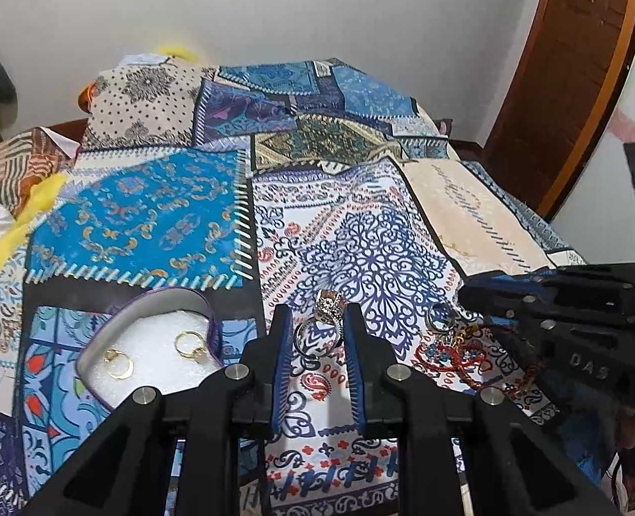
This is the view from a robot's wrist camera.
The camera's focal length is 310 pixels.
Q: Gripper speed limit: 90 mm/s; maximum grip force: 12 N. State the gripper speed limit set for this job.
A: The gripper speed limit is 90 mm/s.
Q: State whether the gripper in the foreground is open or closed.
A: The gripper in the foreground is open, with a gap between its jaws.
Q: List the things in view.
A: There is a bed with a patterned patchwork cover, a heart-shaped box holding gold-colored hoops, a pile of red and metallic jewelry, some silver-colored jewelry, black grippers, and a brown door.
Q: Give me the depth of the patterned bed seen at (368, 240). Answer in a sentence.
A: Measured from the camera, the patterned bed seen at (368, 240) is 236 mm away.
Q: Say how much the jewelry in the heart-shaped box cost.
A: Can't tell from the photo.
Q: In this picture, how far from the camera is the point at (301, 182)? Answer in a sentence.
A: Looking through the camera, the point at (301, 182) is about 329 mm away.
Q: I want the one farther from the camera, the point at (222, 421) or the purple box seen at (154, 344). Answer in a sentence.
A: In this photo, of the point at (222, 421) and the purple box seen at (154, 344), the more distant one is the purple box seen at (154, 344).
Q: Is the point at (515, 12) at less than 500 mm from the camera?
A: Nope.
